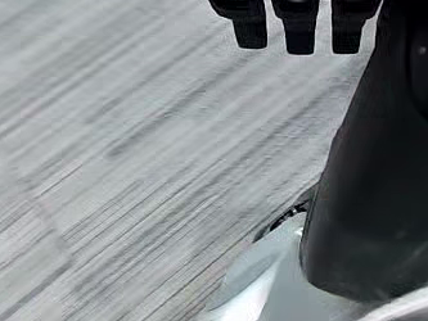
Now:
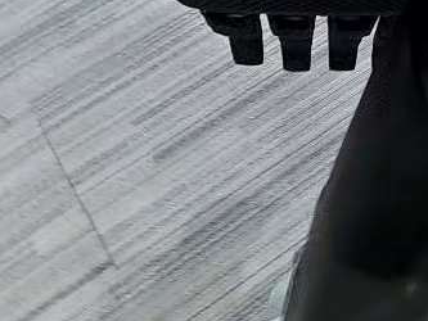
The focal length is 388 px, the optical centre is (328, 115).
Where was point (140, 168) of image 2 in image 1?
[95, 166]
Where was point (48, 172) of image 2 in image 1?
[3, 178]
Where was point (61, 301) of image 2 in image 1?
[25, 304]
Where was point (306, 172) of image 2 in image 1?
[262, 155]
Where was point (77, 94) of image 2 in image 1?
[27, 98]
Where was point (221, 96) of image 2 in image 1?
[173, 89]
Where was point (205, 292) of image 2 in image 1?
[168, 281]
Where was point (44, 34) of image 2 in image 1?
out of view
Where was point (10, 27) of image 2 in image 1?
out of view
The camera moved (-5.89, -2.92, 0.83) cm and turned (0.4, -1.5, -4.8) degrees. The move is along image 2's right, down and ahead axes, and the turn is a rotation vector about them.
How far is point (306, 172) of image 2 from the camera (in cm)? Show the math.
Same point in image 1: (262, 155)
Lens distortion: small
Without the rotation = (262, 155) rotated by (-0.4, 1.5, 4.8) degrees = (269, 152)
Shift in x = 269 - 306 = -37 px
Pixels from centre = 269 - 328 = -59 px
Depth = (focal length · move right - pixels from centre · move ahead) / shift = (388 · (-5.89) - (-59) · 0.83) / (-37) = (-2285.32 - (-48.97)) / (-37) = -2236.35 / (-37) = 60.4 cm
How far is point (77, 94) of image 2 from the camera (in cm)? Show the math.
Same point in image 1: (27, 98)
Lens distortion: small
Without the rotation = (27, 98) rotated by (-0.4, 1.5, 4.8) degrees = (45, 77)
Shift in x = 45 - 77 = -32 px
Pixels from centre = 45 - 328 = -283 px
Depth = (focal length · move right - pixels from centre · move ahead) / shift = (388 · (-5.89) - (-283) · 0.83) / (-32) = (-2285.32 - (-234.89)) / (-32) = -2050.43 / (-32) = 64.1 cm
